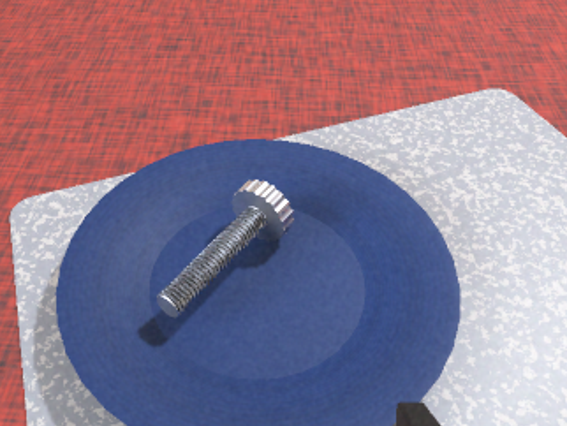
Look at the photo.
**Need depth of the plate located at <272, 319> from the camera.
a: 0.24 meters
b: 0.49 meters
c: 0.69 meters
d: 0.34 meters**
a

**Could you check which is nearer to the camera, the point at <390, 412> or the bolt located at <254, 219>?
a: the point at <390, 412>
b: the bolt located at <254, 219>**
a

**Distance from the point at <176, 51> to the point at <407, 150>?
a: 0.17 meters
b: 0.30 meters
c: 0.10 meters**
a

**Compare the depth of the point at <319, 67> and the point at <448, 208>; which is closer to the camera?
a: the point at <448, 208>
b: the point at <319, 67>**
a

